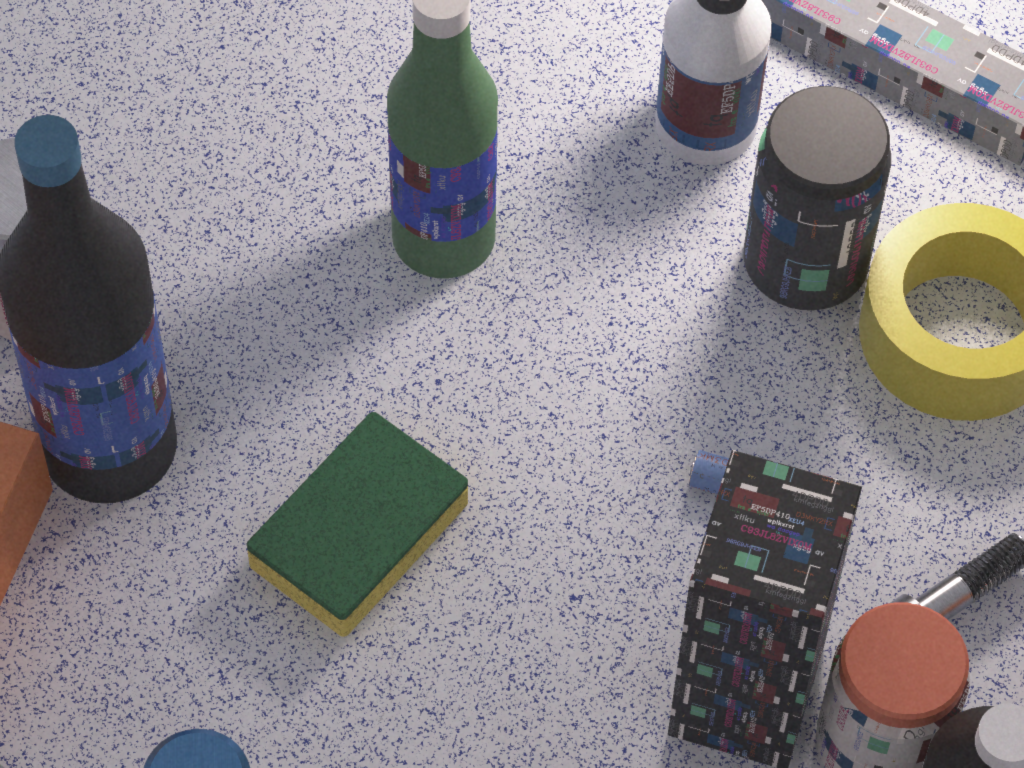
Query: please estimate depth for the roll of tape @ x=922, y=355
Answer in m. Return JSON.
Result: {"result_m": 1.73}
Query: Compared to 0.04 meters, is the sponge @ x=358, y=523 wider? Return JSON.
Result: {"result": true}
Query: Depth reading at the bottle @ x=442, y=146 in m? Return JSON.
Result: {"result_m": 1.69}
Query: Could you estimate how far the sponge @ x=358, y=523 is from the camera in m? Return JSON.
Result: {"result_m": 1.70}
